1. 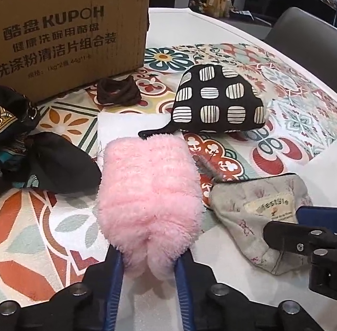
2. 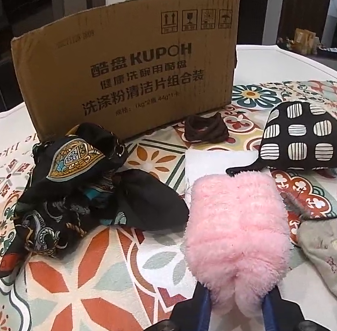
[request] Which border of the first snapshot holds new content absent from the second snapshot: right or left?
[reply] right
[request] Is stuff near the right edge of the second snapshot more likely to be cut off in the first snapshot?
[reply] no
